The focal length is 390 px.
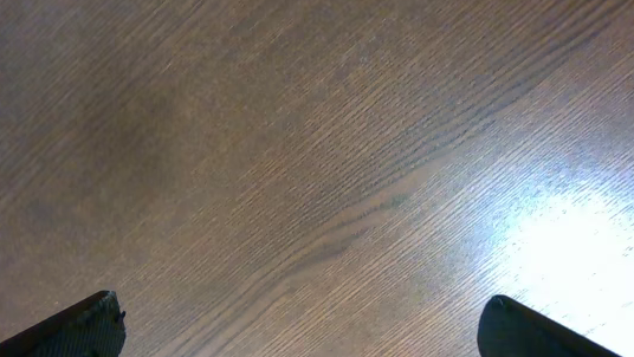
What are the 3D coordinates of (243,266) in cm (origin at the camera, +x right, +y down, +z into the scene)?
(-5.1, 6.0, 26.3)

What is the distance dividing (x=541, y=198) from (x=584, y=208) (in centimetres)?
3.0

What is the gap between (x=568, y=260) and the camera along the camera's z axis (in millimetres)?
263

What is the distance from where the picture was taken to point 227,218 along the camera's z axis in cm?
26.0

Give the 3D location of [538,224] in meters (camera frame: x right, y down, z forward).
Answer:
(0.147, 0.030, 0.261)

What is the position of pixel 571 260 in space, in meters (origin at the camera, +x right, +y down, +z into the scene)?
(0.170, 0.055, 0.263)

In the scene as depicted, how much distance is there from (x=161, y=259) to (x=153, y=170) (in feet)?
0.203

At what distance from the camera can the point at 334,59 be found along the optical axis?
0.251m

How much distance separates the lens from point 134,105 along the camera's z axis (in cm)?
25.3

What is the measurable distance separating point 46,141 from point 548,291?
1.173 ft

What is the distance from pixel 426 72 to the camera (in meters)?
0.252

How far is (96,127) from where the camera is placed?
0.835 feet

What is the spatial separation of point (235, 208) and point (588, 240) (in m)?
0.236

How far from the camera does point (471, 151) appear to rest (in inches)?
10.09

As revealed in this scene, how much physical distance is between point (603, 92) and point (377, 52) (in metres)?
0.148

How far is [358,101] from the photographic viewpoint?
253 mm

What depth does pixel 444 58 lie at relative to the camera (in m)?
0.251

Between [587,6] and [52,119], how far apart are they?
36.1 centimetres
